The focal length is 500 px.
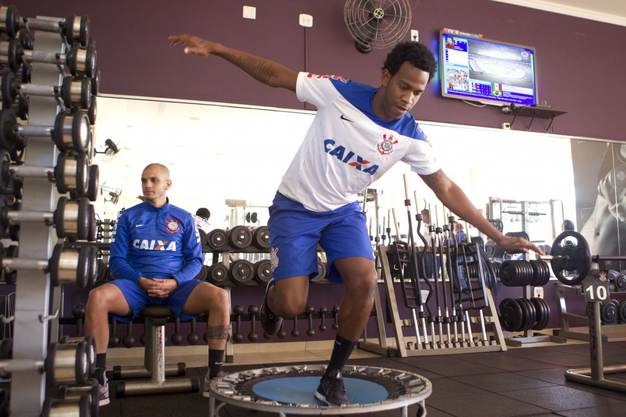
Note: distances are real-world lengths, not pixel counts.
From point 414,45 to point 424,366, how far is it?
220 centimetres

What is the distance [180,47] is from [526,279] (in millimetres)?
3674

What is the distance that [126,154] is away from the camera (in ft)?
13.3

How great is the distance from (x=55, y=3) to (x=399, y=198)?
3.49 m

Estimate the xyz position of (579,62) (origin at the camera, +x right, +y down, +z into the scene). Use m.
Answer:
(3.08, -1.69, 5.75)

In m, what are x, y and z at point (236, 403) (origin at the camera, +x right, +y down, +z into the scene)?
(-0.27, 0.69, 1.76)

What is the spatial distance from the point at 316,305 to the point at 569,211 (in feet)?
10.2

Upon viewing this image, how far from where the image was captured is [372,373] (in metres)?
2.44

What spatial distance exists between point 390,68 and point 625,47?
5.36m

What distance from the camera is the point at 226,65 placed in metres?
4.41

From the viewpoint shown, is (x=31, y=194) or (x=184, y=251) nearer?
(x=31, y=194)

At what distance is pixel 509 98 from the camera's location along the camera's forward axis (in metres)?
5.30

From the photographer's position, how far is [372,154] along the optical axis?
7.10 ft

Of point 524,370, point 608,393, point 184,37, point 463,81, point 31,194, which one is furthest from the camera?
point 463,81

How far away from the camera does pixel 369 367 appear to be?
2525 millimetres

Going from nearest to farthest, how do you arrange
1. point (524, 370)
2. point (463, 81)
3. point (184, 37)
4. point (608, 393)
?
1. point (184, 37)
2. point (608, 393)
3. point (524, 370)
4. point (463, 81)

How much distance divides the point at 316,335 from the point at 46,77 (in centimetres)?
327

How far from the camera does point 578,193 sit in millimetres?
5520

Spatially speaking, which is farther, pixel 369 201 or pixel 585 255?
pixel 369 201

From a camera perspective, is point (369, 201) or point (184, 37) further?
point (369, 201)

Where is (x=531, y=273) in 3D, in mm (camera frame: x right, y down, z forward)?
(1964, 585, 4465)

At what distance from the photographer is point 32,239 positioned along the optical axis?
1.52m

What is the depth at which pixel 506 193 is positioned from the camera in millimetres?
5277
